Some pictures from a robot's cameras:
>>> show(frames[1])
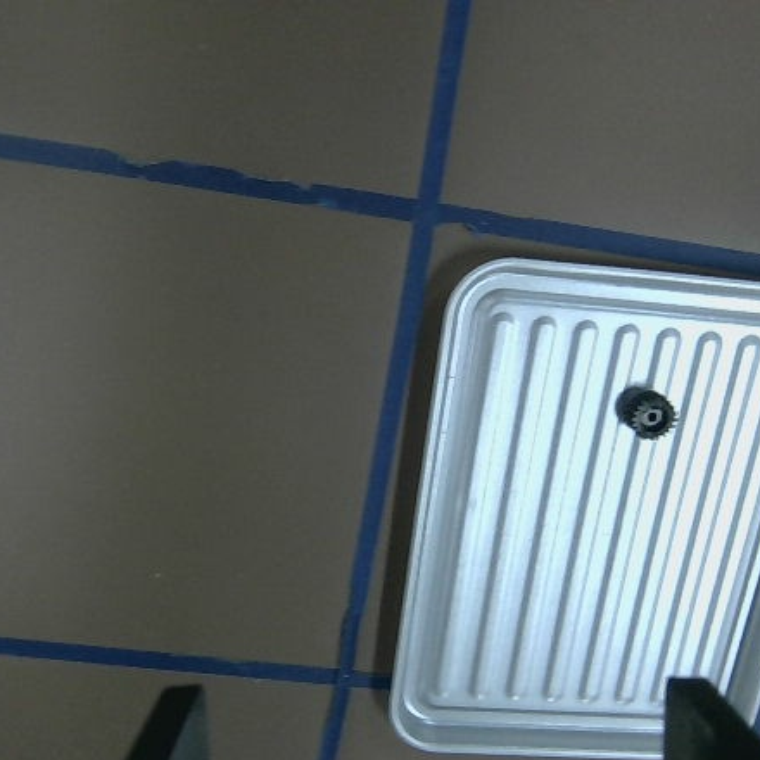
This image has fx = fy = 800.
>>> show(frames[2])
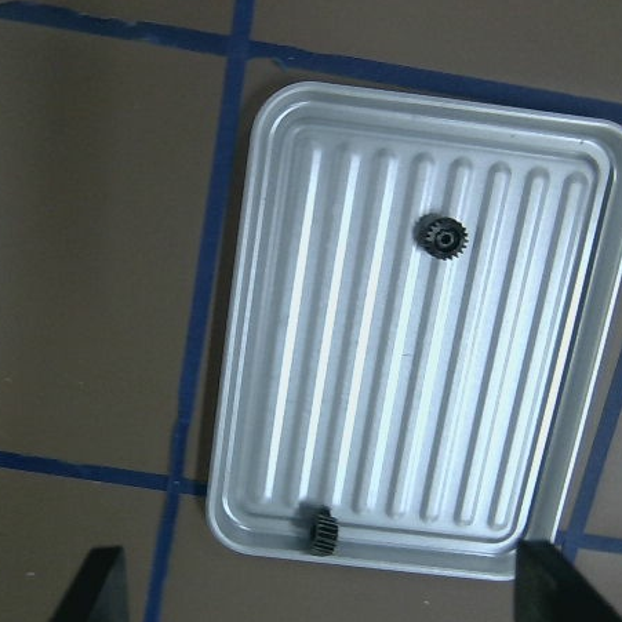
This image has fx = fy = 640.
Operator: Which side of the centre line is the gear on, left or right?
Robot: right
